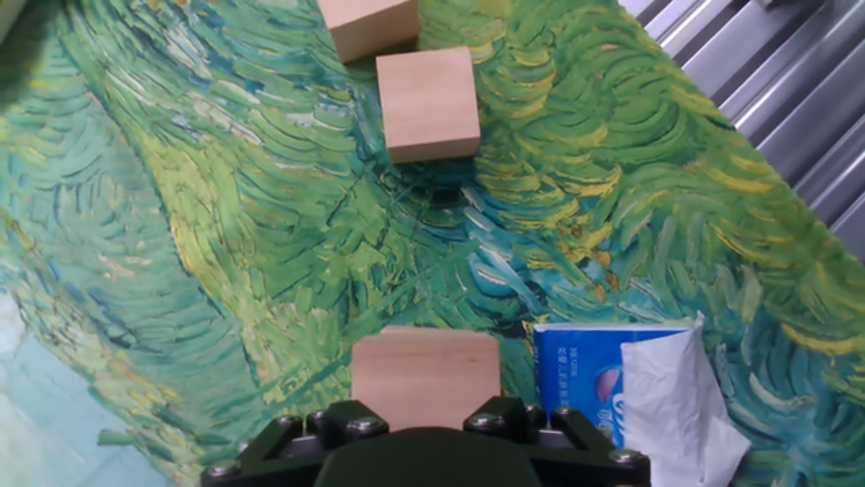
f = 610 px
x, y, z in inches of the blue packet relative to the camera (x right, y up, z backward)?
[3.5, -2.8, -15.1]
